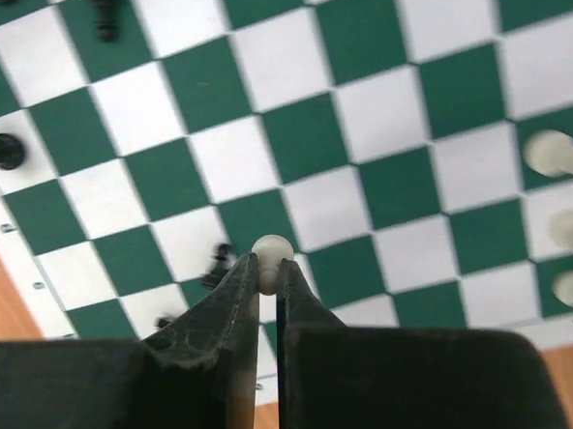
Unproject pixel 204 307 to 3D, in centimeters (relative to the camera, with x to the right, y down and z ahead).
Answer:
(-1.9, 2.2, 9.7)

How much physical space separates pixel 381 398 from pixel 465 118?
18.6cm

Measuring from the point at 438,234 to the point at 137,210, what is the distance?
15.6cm

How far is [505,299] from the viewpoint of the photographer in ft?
0.720

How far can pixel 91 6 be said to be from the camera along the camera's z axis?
187 mm

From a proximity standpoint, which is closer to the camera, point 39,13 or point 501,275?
point 39,13

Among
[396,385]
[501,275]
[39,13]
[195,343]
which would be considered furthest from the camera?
[501,275]

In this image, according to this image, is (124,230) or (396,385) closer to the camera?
(396,385)

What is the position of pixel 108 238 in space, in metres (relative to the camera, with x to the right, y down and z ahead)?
(-0.096, 0.013, 0.225)

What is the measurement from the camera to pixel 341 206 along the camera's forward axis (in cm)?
20.9

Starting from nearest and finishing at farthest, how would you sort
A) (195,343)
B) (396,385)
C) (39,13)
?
(396,385)
(195,343)
(39,13)

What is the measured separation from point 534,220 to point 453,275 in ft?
0.156

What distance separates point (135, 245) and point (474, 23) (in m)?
0.197

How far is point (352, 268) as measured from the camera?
0.721 ft

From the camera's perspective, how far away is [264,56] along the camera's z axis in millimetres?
188

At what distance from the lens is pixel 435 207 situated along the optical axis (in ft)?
0.675

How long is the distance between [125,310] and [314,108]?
157 mm

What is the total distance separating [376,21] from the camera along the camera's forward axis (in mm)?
180

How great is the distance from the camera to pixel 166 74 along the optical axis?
0.195 meters

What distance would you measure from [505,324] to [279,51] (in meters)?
0.185

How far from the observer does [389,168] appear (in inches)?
7.92

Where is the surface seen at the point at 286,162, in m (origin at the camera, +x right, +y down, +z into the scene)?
(0.000, -0.025, 0.204)
